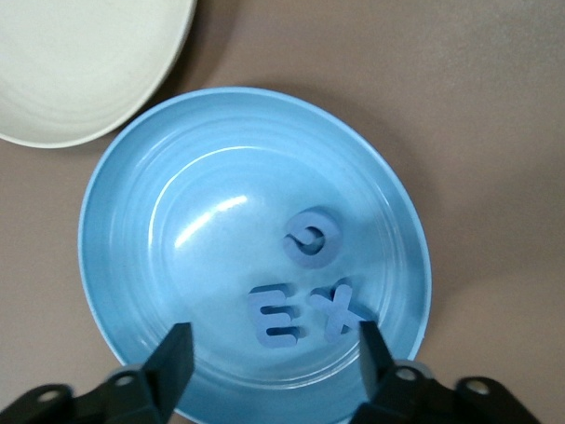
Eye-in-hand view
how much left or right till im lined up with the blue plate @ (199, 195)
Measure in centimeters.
4.7 cm to the left.
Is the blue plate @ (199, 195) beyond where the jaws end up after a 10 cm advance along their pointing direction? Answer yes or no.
No.
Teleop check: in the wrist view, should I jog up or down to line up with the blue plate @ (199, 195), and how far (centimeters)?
5.8 cm up.
